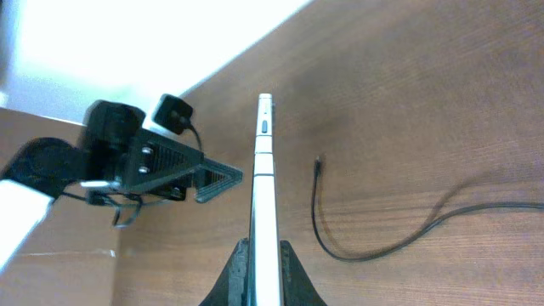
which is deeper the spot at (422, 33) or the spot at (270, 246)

spot at (422, 33)

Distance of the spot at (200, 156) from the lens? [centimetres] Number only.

28.2

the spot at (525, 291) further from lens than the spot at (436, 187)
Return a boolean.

false

